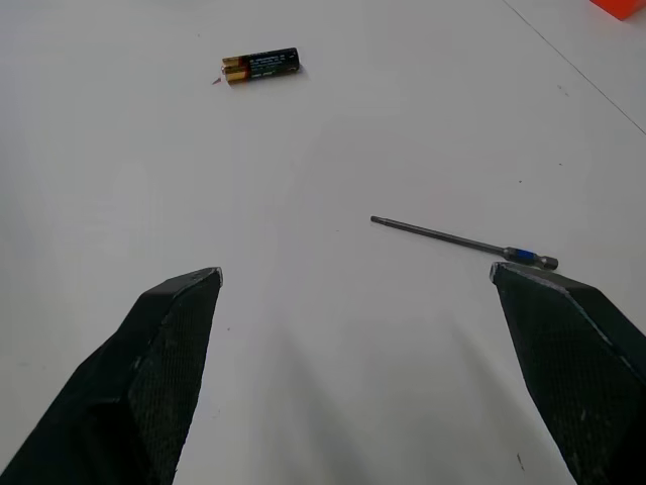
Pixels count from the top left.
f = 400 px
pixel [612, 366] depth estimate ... 62mm.
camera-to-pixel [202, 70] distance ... 257mm.
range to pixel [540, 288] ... 82mm.
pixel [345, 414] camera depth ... 160mm.
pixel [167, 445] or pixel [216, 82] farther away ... Pixel [216, 82].
